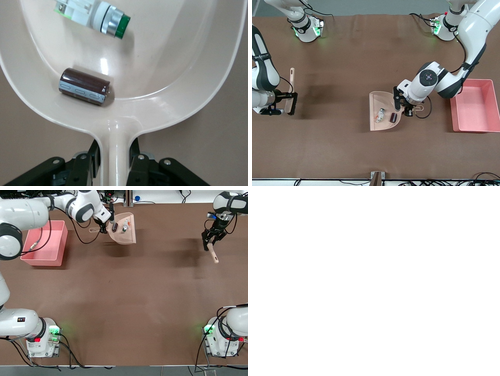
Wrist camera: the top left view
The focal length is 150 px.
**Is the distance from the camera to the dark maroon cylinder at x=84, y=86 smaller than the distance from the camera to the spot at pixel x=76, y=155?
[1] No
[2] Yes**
1

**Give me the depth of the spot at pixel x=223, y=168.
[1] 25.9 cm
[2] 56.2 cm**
1

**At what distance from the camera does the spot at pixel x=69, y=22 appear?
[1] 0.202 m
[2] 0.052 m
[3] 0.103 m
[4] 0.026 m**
1

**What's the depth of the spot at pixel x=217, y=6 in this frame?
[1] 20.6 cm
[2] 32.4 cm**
1

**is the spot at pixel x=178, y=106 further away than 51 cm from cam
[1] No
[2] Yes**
1

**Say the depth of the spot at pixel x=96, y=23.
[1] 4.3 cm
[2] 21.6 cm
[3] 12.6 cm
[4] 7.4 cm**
2

